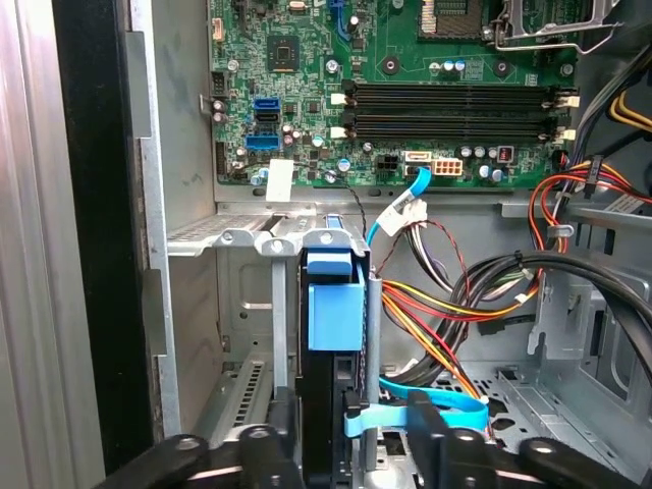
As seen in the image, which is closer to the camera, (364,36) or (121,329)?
(121,329)

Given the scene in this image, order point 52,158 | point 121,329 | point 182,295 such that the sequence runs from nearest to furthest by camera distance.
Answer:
point 121,329
point 182,295
point 52,158

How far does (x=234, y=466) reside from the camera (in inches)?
4.07

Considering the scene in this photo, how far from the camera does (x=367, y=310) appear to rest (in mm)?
164

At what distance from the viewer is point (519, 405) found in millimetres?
276

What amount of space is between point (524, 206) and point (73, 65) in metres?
0.28

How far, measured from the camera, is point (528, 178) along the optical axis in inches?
11.08

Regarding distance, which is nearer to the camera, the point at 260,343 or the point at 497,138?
the point at 497,138

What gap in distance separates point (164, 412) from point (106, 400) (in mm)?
20

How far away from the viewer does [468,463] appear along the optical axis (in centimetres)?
10.0

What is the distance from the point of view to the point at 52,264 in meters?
0.31

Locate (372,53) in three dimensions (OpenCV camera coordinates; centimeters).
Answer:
(3.1, -13.0, 26.5)

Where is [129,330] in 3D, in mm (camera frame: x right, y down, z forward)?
(-66, 27, 135)

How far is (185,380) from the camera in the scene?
218 millimetres

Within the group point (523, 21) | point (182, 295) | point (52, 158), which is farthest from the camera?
point (52, 158)

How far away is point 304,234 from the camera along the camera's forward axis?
0.480ft

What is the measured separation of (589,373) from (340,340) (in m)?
0.20

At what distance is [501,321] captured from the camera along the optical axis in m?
0.31

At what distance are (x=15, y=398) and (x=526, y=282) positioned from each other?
0.43 metres

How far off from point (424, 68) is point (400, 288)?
0.482ft

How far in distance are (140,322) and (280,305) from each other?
0.164ft

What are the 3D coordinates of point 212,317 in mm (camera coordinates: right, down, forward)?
(-80, 47, 284)

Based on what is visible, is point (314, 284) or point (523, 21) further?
point (523, 21)
